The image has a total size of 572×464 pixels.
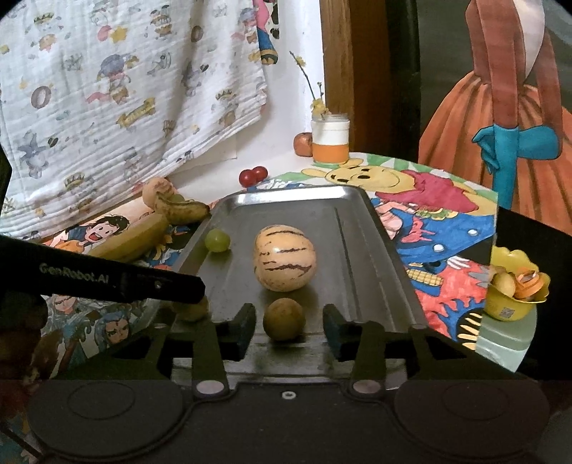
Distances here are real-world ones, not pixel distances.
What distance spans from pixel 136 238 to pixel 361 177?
387 mm

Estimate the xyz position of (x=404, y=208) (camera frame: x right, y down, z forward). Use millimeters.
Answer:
(146, -47, 313)

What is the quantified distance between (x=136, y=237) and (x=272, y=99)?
0.46 metres

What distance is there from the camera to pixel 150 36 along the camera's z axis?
0.940 ft

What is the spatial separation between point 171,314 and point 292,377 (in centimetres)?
10.9

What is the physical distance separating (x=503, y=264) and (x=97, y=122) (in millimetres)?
887

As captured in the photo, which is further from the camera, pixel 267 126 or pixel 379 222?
pixel 267 126

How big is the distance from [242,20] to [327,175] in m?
0.38

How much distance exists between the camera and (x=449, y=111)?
555mm

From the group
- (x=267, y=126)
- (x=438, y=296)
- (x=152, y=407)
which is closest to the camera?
(x=152, y=407)

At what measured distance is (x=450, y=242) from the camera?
248 mm

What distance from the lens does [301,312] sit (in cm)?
17.1

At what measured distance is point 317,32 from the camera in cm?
49.9

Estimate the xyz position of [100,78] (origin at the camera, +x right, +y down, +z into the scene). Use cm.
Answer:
(-28.3, -25.3, 26.8)

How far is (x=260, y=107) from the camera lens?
51.4cm

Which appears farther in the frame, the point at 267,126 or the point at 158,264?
the point at 267,126

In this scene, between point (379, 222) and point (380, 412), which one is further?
point (379, 222)

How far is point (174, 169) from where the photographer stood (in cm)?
43.3

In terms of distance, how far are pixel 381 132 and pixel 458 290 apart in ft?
2.02

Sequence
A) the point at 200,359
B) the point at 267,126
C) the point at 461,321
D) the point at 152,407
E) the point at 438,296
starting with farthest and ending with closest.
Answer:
1. the point at 267,126
2. the point at 438,296
3. the point at 461,321
4. the point at 200,359
5. the point at 152,407

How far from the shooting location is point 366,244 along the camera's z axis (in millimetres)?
264

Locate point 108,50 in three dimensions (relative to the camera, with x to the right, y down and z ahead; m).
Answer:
(-0.275, -0.298, 0.253)

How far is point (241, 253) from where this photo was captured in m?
0.27
